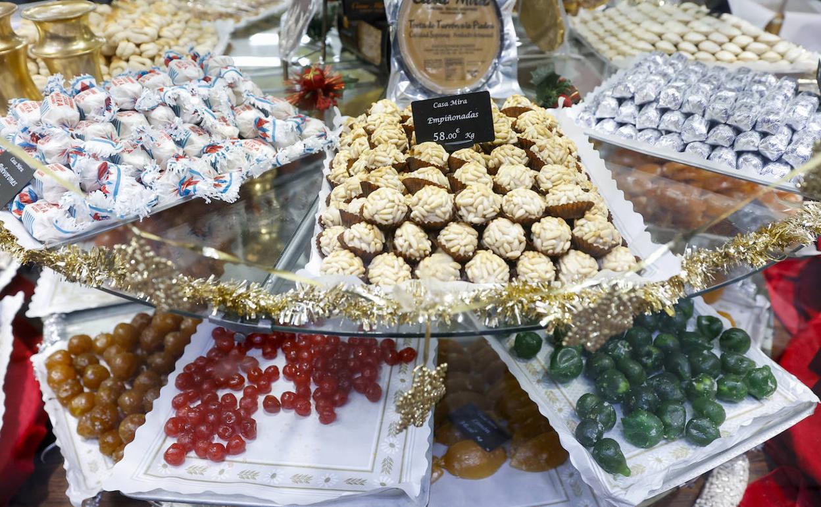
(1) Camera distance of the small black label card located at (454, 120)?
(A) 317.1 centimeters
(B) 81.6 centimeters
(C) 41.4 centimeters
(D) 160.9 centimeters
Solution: B
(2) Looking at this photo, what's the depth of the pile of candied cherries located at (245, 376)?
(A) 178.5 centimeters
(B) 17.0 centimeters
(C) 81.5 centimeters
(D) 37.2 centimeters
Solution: C
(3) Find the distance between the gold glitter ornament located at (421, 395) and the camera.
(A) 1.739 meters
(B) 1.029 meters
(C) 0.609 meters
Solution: C
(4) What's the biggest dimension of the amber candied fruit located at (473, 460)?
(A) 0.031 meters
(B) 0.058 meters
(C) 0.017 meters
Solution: B
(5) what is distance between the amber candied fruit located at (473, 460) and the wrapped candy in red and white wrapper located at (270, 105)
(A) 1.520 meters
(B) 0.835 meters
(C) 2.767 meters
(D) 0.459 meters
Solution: D
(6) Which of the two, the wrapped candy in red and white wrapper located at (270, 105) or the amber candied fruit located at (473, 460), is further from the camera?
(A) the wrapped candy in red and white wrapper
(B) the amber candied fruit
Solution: A
